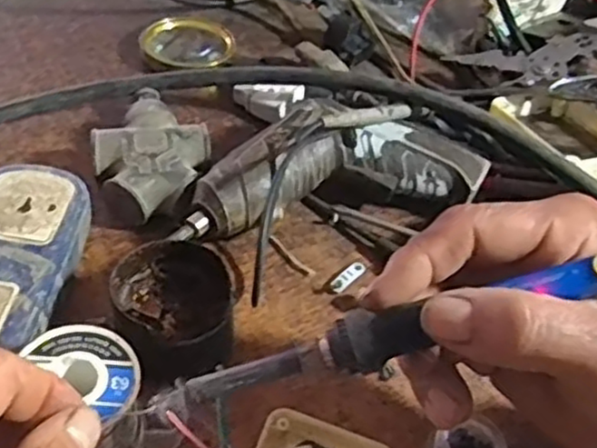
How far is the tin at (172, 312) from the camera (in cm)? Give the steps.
Edges: (166, 239), (166, 385)
True size ≈ 7.2 cm
Size in the image = 385 − 239 = 146 px
Focal length ≈ 710 px
Depth = focal length × true size / size in the image = 710 × 7.2 / 146 = 35.0 cm
